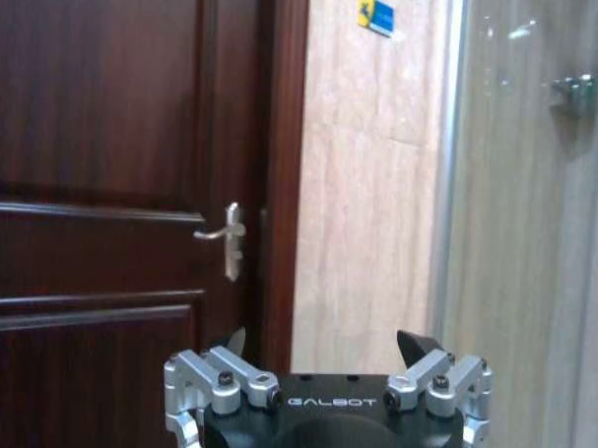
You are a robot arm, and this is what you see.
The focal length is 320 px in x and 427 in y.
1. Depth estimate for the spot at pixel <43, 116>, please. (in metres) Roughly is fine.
0.65 metres
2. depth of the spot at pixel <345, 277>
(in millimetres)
863 millimetres
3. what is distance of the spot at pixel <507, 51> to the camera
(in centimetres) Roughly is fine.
90 centimetres
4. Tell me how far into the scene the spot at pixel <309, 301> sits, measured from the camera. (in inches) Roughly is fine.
32 inches
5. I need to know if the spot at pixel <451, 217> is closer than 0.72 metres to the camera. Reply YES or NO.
NO
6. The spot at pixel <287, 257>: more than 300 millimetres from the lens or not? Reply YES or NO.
YES
